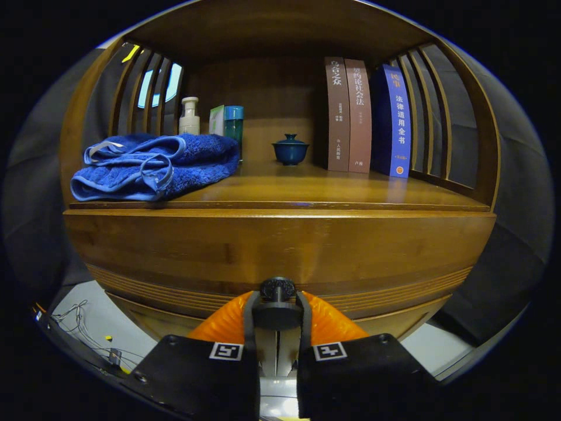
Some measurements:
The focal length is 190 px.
closer to camera: the spot at pixel (425, 180) or the spot at pixel (332, 320)? Reply in plain English.
=> The spot at pixel (332, 320) is closest.
Not the pixel distance, the real one: how far is the spot at pixel (332, 320) from the spot at pixel (425, 180)? Reply in plain English.
=> Roughly 318 mm in a straight line.
What's the additional depth of the spot at pixel (286, 162) compared with the spot at pixel (398, 165)? Reply in plain English.
=> By about 70 mm.
distance from the spot at pixel (214, 189) to the spot at pixel (199, 169)? Reply in plain English.
=> approx 30 mm
Depth to the spot at pixel (406, 179), please. Reply in plain English.
=> Its depth is about 256 mm.
